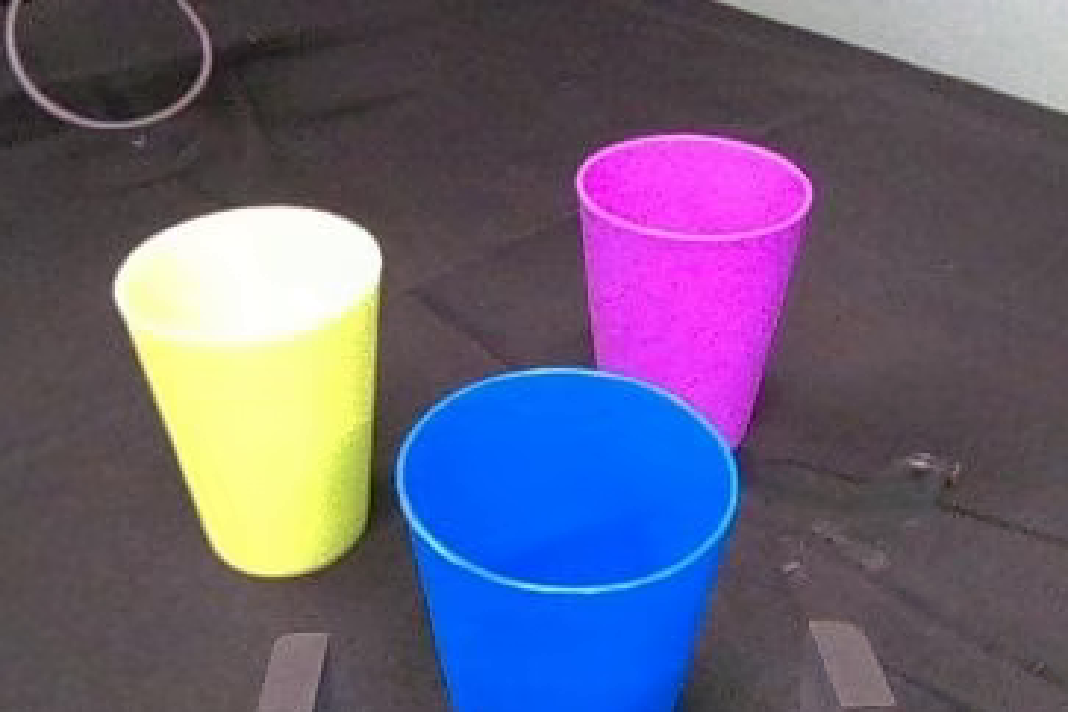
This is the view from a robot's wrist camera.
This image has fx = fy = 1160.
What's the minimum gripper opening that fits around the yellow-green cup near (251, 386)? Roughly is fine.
0.05 metres.
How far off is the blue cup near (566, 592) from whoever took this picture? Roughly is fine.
0.19 metres.
